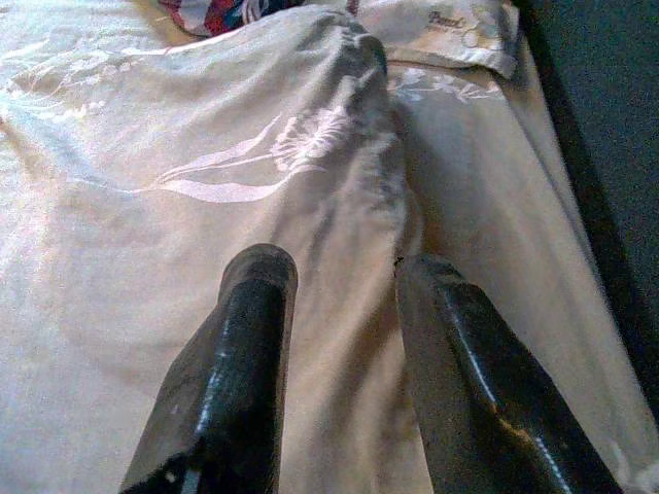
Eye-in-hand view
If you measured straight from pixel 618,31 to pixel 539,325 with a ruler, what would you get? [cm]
25.0 cm
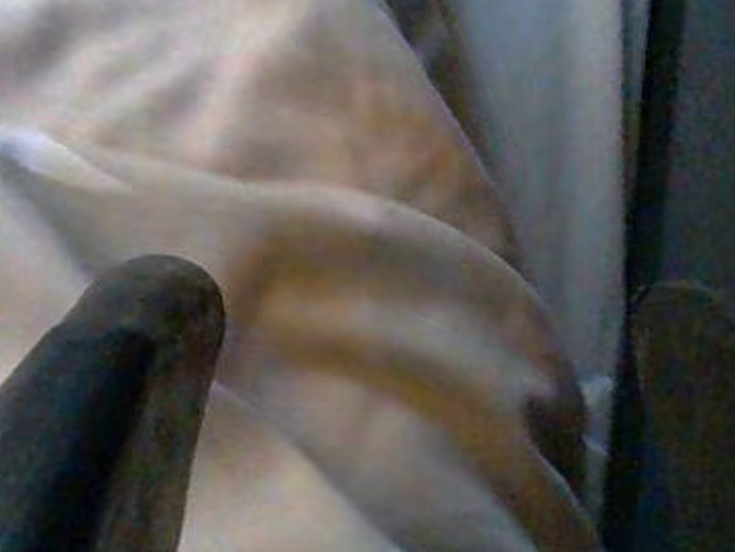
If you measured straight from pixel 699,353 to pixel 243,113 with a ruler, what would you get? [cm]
10.3 cm
